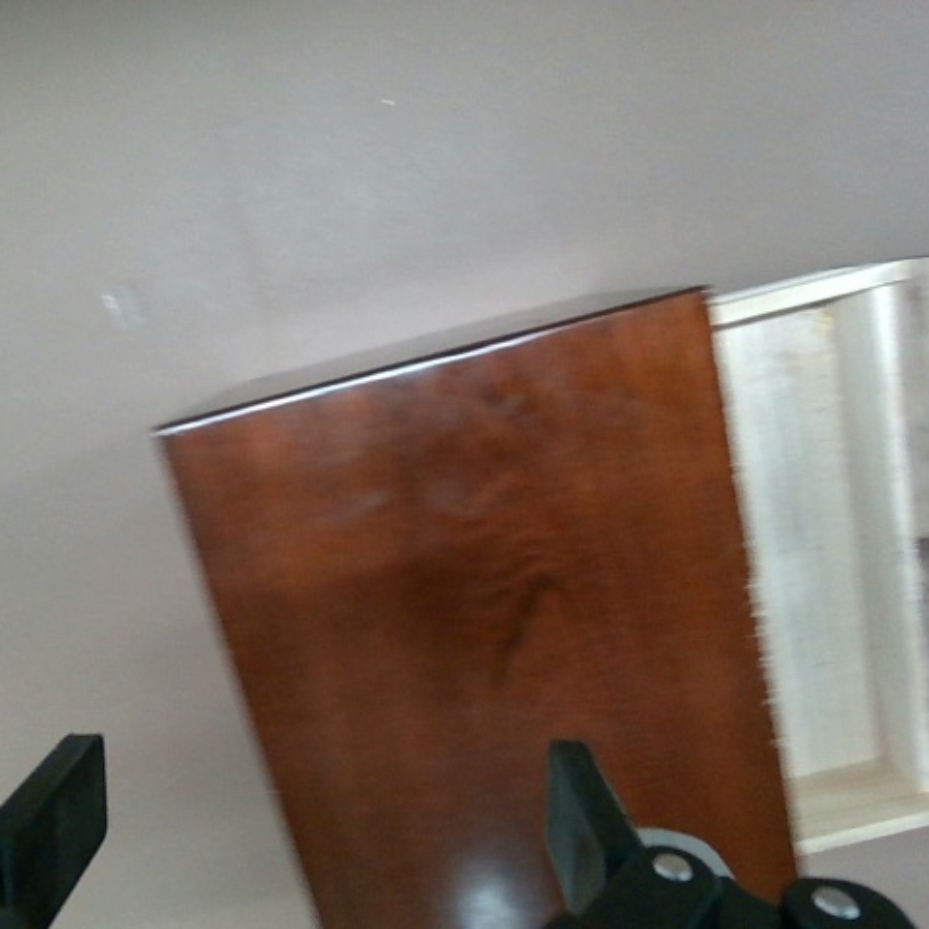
The box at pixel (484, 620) is positioned to the gripper's right.
To be level with the box, the gripper must still advance 19 cm.
